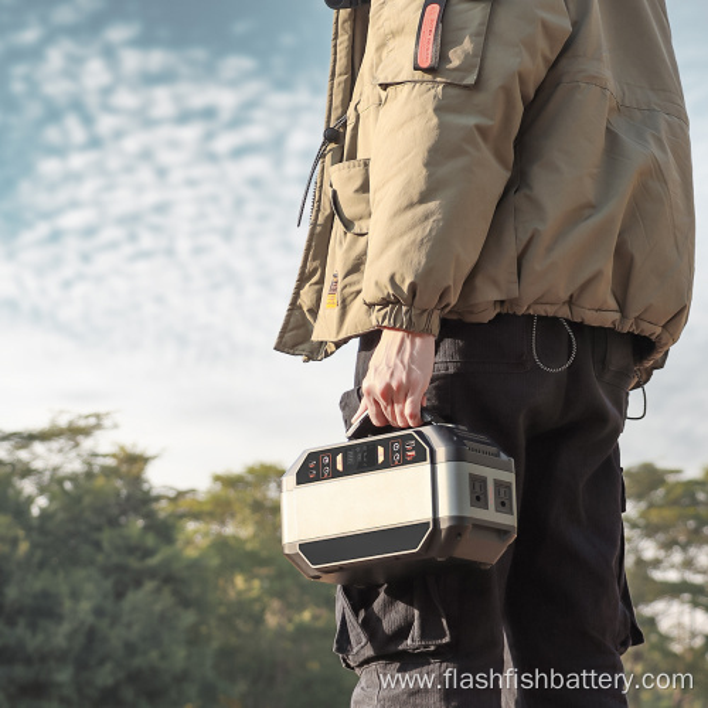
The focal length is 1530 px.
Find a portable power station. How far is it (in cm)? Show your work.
Pixel: (397, 506)
Edge pixels: (283, 523), (513, 486)
Apparent size = √((513 − 283)² + (523 − 486)²) = 233 px
Actual size ≈ 25.9 cm
Depth = focal length × actual size / apparent size = 1530 × 25.9 / 233 = 170.1 cm
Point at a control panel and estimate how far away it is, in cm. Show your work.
Pixel: (361, 458)
Edge pixels: (298, 470), (425, 446)
Apparent size = √((425 − 298)² + (470 − 446)²) = 129 px
Actual size ≈ 14.8 cm
Depth = focal length × actual size / apparent size = 1530 × 14.8 / 129 = 175.5 cm
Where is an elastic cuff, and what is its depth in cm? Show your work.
Pixel: (405, 319)
Edge pixels: (371, 313), (439, 323)
Apparent size = √((439 − 371)² + (323 − 313)²) = 69 px
Actual size ≈ 7.9 cm
Depth = focal length × actual size / apparent size = 1530 × 7.9 / 69 = 175.2 cm
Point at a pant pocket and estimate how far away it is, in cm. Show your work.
Pixel: (626, 605)
Edge pixels: (622, 480), (626, 650)
Apparent size = √((626 − 622)² + (650 − 480)²) = 170 px
Actual size ≈ 21.2 cm
Depth = focal length × actual size / apparent size = 1530 × 21.2 / 170 = 190.8 cm
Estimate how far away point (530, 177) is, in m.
1.82
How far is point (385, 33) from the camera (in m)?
1.90
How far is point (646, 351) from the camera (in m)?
1.94
